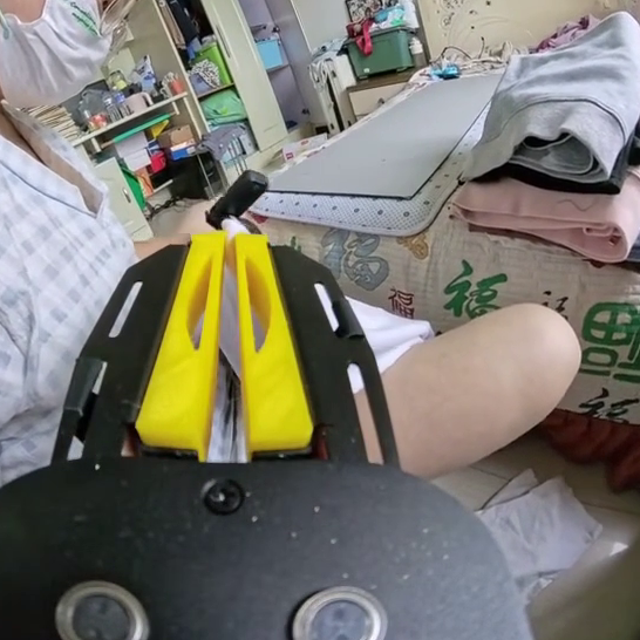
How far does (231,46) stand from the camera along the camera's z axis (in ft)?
9.95

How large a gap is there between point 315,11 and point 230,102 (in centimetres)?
172.2

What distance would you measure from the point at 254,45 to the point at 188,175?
6.693ft

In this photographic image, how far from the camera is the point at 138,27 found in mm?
2430

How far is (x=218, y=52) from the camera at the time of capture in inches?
117.08

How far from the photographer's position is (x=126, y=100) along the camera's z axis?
2.46m

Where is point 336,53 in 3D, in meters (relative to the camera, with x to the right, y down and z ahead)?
(0.386, -2.868, 2.959)

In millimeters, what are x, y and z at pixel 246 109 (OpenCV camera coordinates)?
(-797, -2605, 3515)

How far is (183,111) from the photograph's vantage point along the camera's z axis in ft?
9.97

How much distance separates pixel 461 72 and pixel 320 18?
7.301 ft

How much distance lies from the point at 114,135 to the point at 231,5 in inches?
93.25

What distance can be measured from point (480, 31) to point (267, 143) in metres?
2.94

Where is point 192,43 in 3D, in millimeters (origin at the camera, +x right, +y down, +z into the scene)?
(-1302, -3205, 2773)

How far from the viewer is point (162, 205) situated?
375.7 centimetres

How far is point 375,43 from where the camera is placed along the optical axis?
2.80m

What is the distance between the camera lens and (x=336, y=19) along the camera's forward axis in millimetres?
3081

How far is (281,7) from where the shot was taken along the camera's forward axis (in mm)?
3150

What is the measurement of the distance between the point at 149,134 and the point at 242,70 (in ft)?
4.75
